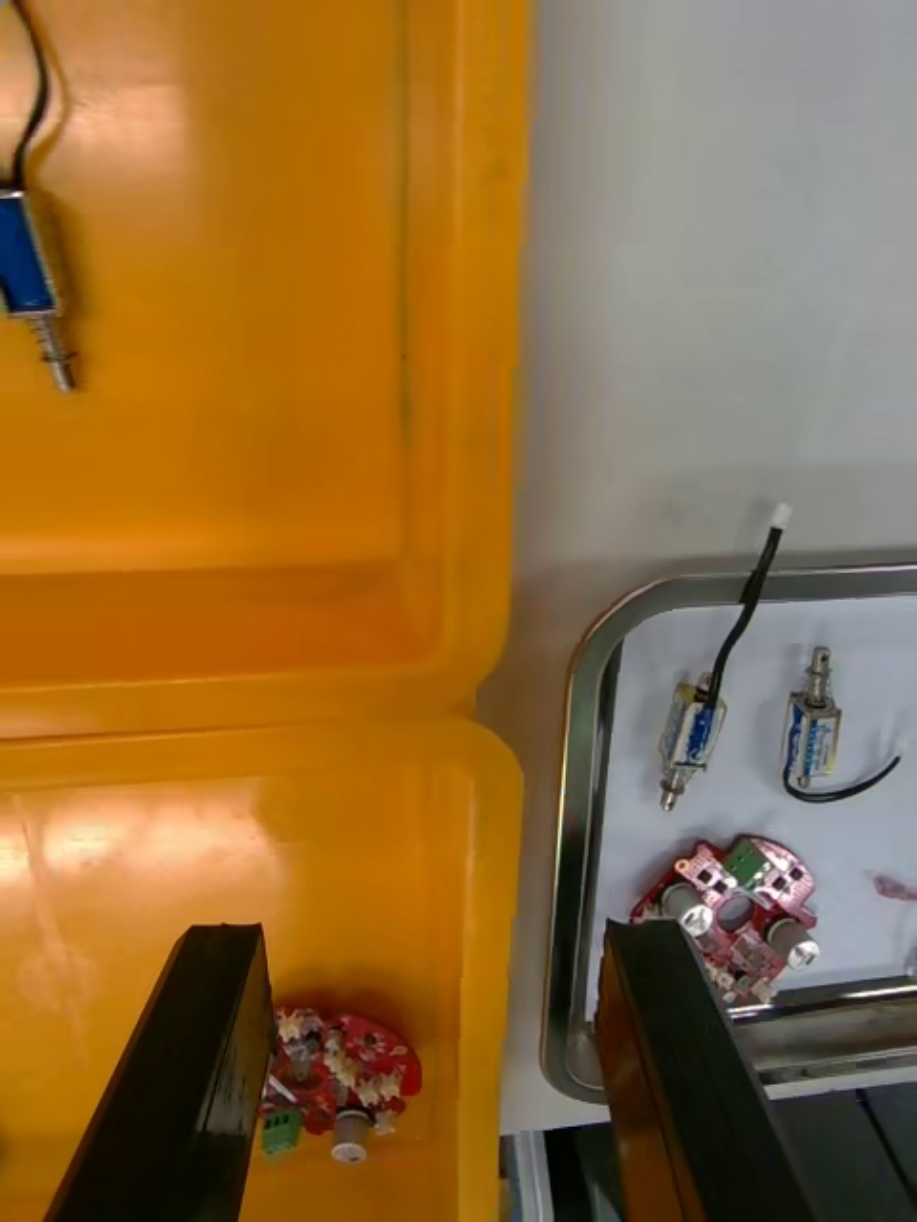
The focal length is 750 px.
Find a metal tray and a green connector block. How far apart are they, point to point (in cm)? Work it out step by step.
Metal tray: at (868, 1033), depth ≈ 35.1 cm
Green connector block: at (277, 1131), depth ≈ 33.5 cm
Difference in the image plane ≈ 27.8 cm
Depth difference = 35.1 - 33.5 = 1.6 cm
Distance = sqrt(difference in the image plane^2 + depth difference^2) = sqrt(27.8^2 + 1.6^2) = 27.8 cm
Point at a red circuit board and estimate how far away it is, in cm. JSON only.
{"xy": [744, 965], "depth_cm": 33.4}
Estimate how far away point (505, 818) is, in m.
0.22
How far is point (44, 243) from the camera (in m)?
0.20
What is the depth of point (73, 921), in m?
0.29
